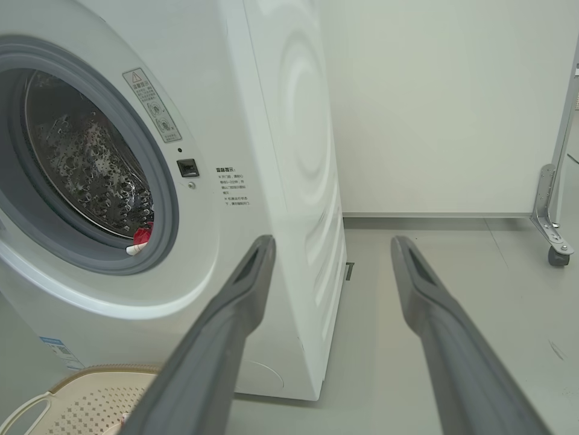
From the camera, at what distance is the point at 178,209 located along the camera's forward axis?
0.394 m

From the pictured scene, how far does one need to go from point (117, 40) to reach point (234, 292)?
333 mm

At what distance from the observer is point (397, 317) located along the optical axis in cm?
67.2

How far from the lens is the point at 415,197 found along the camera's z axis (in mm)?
910

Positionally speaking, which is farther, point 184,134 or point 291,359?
point 291,359

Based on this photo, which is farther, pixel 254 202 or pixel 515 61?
pixel 515 61

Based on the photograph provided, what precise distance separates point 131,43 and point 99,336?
50.5 cm

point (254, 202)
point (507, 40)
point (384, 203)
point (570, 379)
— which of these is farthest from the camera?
point (384, 203)

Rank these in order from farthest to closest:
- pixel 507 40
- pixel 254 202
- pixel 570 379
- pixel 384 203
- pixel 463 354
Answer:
1. pixel 384 203
2. pixel 507 40
3. pixel 570 379
4. pixel 254 202
5. pixel 463 354

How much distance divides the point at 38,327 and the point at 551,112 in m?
1.272

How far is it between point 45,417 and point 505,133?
1.156 meters

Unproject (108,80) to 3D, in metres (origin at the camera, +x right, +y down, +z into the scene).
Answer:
(-0.191, -0.144, 0.340)

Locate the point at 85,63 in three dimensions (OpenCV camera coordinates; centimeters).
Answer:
(-21.2, -16.0, 33.6)

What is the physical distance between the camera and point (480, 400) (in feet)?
0.161

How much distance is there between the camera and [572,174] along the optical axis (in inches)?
44.47

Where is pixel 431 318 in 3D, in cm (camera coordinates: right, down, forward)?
(3.6, 2.6, 7.1)

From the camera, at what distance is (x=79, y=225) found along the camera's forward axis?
0.552 m

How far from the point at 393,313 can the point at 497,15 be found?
73.9 cm

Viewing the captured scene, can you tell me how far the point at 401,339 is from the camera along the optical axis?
0.612m

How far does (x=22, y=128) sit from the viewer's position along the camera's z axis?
0.486 m

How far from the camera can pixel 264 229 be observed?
347 mm

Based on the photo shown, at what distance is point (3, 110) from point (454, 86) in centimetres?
89.7
